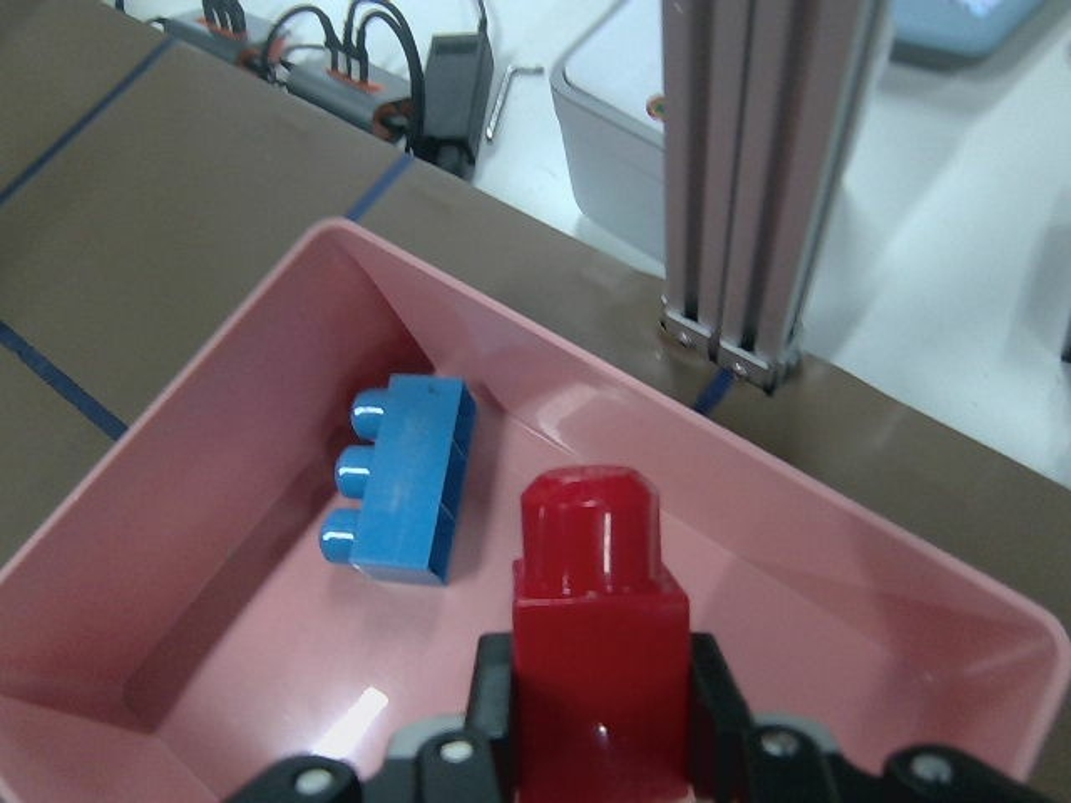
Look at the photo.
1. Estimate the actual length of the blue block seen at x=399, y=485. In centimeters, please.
9.9 cm
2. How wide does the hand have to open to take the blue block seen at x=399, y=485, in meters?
0.061 m
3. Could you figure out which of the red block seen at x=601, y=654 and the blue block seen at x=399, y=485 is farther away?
the blue block
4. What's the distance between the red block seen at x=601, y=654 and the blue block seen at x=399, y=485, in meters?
0.243 m
